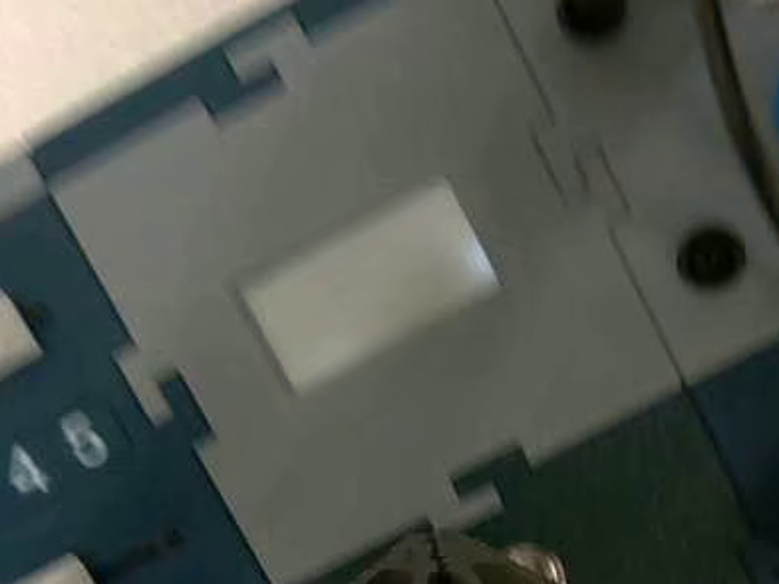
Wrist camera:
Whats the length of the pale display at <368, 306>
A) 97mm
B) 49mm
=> B
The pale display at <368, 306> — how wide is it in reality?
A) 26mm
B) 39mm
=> A
